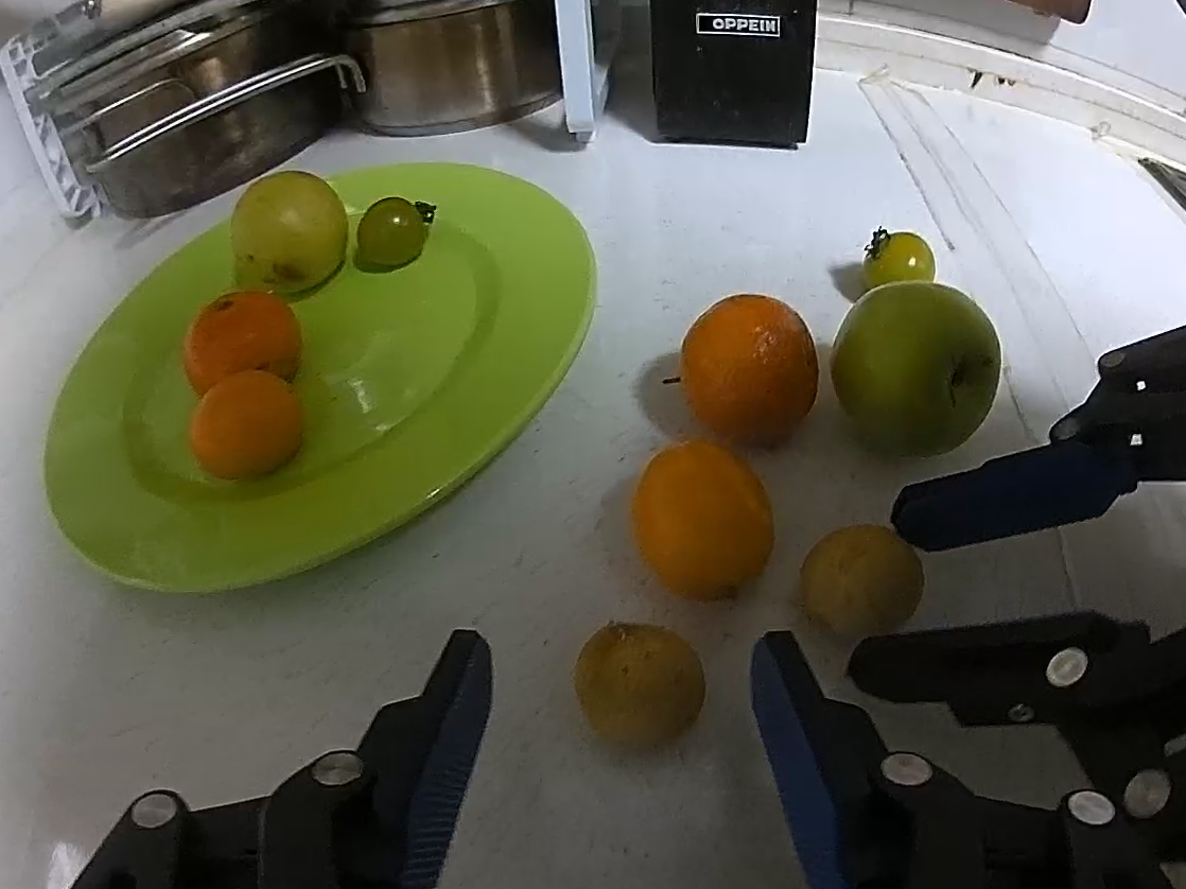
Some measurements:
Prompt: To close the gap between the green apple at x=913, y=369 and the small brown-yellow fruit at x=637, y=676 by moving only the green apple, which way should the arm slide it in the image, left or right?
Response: left

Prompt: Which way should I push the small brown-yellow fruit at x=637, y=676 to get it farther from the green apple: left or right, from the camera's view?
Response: left

